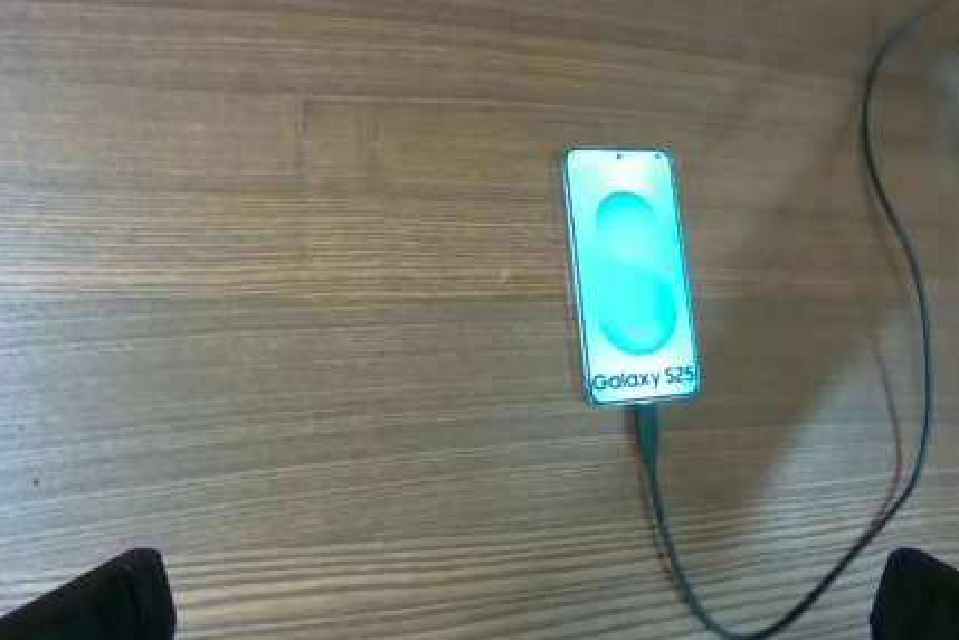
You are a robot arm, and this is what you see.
Say whether the phone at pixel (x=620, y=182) is left of the gripper. Answer yes or no.
No
How far is the phone from me, looking through this camera? I need it in mm. A rough figure will do.
About 418 mm
